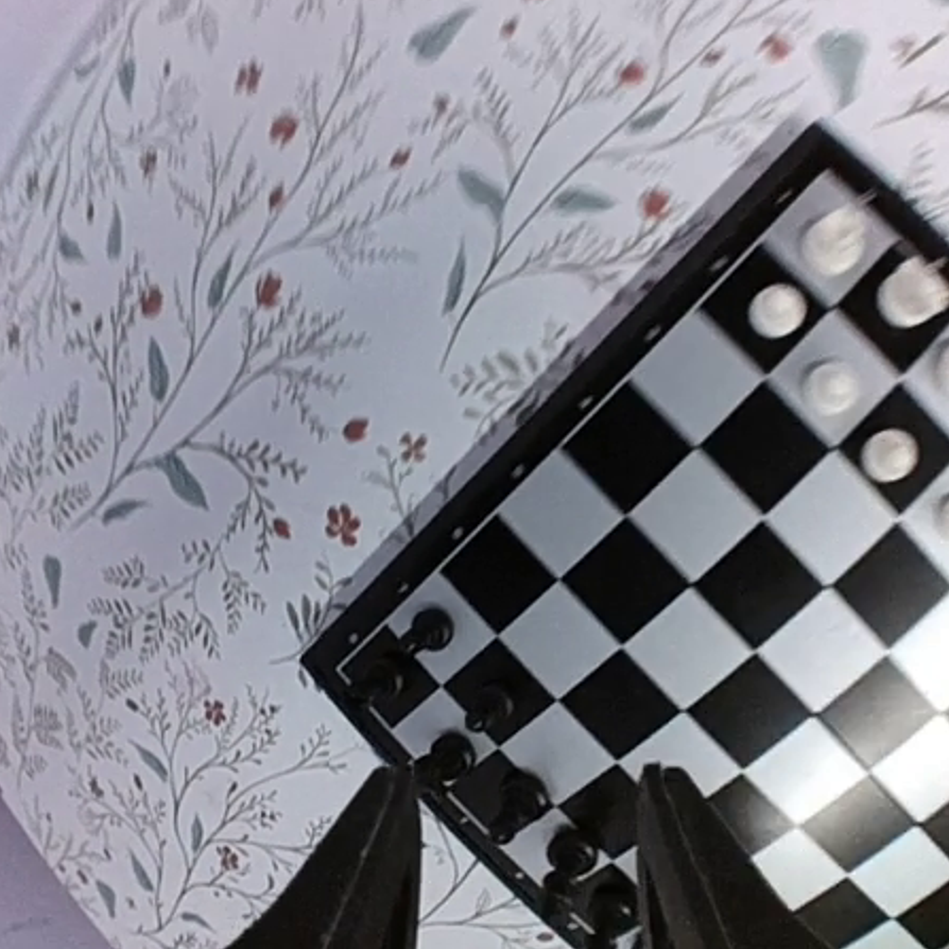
In the end effector's own frame, reaching the floral cloth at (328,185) takes a move of 3.3 inches left, 2.3 inches up and 9.4 inches forward.
Moving straight along its axis, the tool tip reaches the level of the checkered board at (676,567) after 5.0 inches.
The forward distance from the fingertips along the gripper's pointing direction to the black pawn at (432,627) is 5.3 inches.
In this image, the checkered board sits on the gripper's right.
Measured left/right from the fingertips, the black pawn at (432,627) sits 1.4 inches left.
